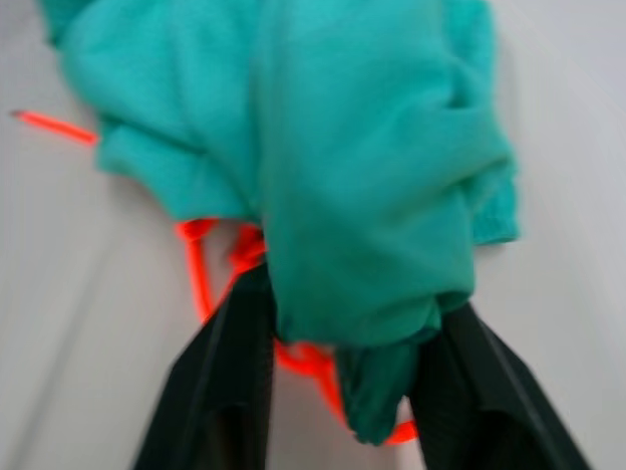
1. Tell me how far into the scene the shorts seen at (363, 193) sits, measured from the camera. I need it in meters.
approximately 0.061 m
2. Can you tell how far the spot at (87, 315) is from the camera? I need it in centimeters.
approximately 15.4 cm
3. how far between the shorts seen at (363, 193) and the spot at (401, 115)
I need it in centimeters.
approximately 1.6 cm
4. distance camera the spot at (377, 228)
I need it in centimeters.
approximately 6.1 cm
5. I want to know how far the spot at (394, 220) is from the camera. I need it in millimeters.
approximately 62 mm
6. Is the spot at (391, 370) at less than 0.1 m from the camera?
yes
